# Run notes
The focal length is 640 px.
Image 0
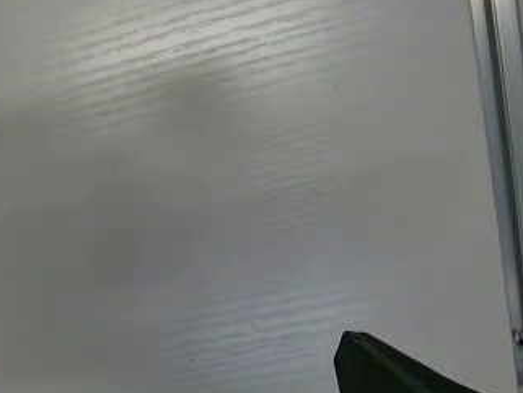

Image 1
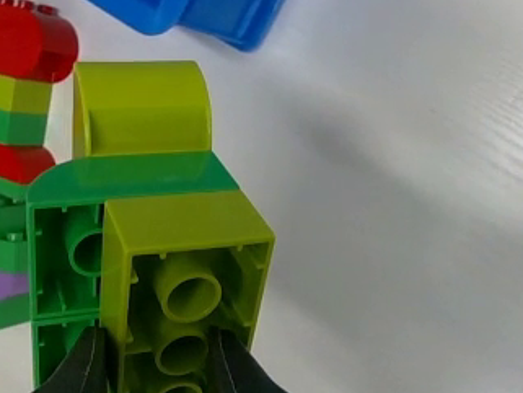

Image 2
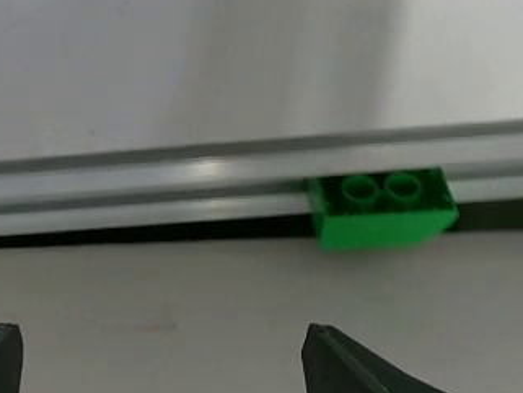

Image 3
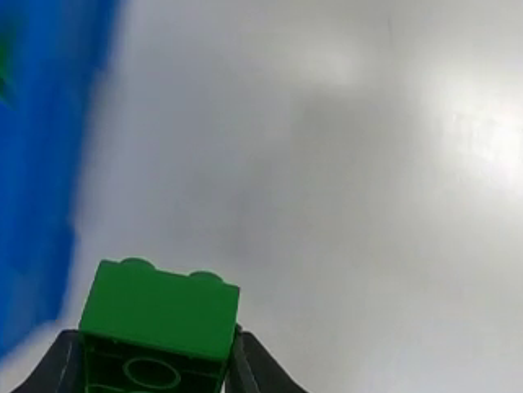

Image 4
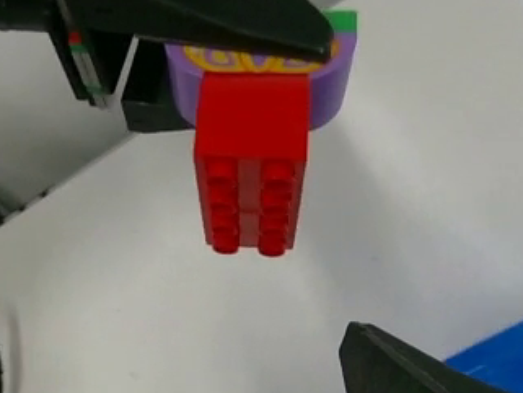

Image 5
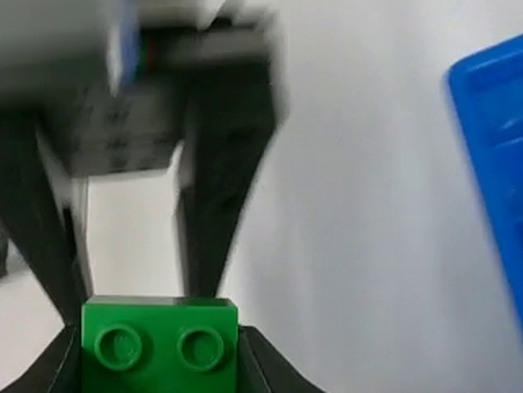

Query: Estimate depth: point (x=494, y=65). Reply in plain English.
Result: I'd say 363 mm.
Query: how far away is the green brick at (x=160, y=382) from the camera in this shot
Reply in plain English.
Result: 124 mm from the camera.
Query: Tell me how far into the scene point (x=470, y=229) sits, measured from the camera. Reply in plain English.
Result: Its depth is about 411 mm.
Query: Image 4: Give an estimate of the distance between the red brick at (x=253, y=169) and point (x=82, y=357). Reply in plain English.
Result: roughly 351 mm
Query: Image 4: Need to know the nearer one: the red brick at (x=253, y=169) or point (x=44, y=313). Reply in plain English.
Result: The red brick at (x=253, y=169) is nearer.
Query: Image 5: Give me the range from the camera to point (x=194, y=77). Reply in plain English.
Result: Maybe 155 mm.
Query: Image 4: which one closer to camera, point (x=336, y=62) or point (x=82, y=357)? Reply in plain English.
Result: Point (x=336, y=62).
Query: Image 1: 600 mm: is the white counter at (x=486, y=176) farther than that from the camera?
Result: No.
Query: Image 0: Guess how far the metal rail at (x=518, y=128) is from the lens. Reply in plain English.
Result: Roughly 282 mm.
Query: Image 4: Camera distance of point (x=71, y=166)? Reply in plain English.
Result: 722 mm, roughly.
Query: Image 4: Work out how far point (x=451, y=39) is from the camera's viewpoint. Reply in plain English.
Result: Point (x=451, y=39) sits about 494 mm away.
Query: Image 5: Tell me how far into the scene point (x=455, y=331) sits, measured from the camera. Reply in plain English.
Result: It's roughly 386 mm from the lens.
